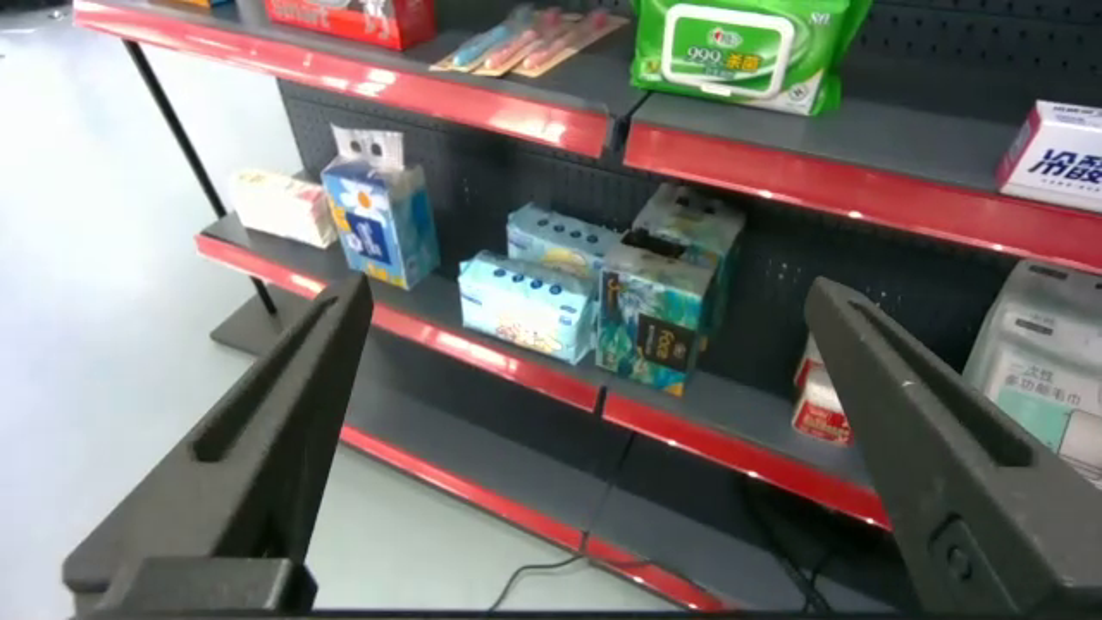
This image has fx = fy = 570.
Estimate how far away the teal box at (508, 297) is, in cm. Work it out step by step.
Real size: about 22.2 cm
Opposite edges: (458, 281), (592, 326)
Size in pixels = sqrt((592 - 458)^2 + (326 - 281)^2) = 141 px
Depth = focal length * real size / size in pixels = 570 * 22.2 / 141 = 89.7 cm
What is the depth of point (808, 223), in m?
0.809
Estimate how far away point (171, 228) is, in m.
2.284
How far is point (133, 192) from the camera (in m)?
2.480
